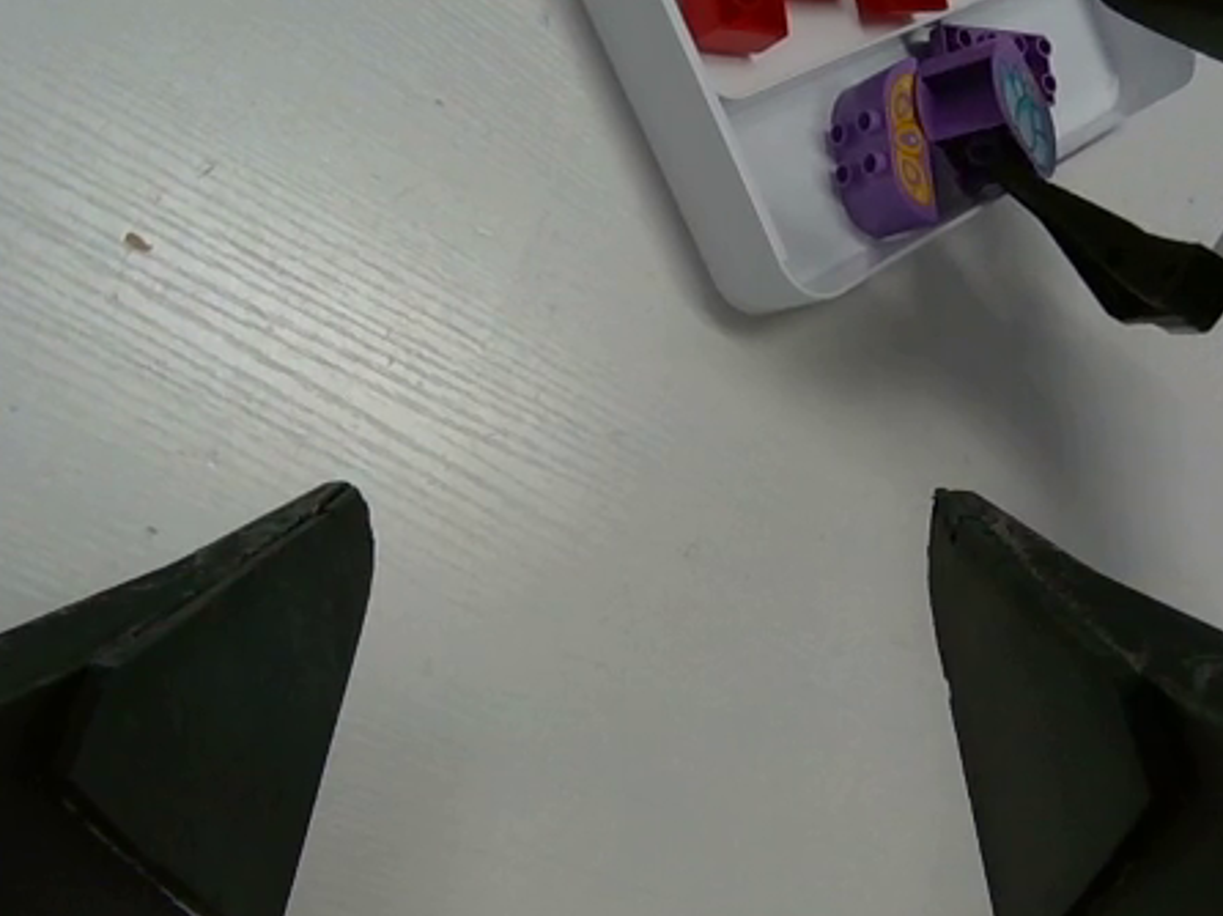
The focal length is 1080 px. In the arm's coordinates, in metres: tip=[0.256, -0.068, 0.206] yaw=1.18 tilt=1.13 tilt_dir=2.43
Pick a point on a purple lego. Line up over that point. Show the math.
Purple lego: pixel (884, 182)
Spot straight below the gripper: (296, 533)
Gap right in the picture ≈ 0.196 m
Gap up in the picture ≈ 0.133 m
Picture right, in the arm's axes = (cos(yaw), sin(yaw)) = (cos(1.18), sin(1.18)) = (0.381, 0.925)
Picture up, in the arm's axes = (-sin(yaw), cos(yaw)) = (-0.925, 0.381)
Move = gap right × picture right + gap up × picture up = 0.196 × (0.381, 0.925) + 0.133 × (-0.925, 0.381) = (-0.048, 0.232) m
Target = tip + move = (0.256, -0.068) + (-0.048, 0.232) = (0.208, 0.164) m
Length of the move = √((-0.048)² + 0.232²) = 0.237 m
Lined up before moving (within 0.02 m)? 0.237 ≥ 0.02, so no
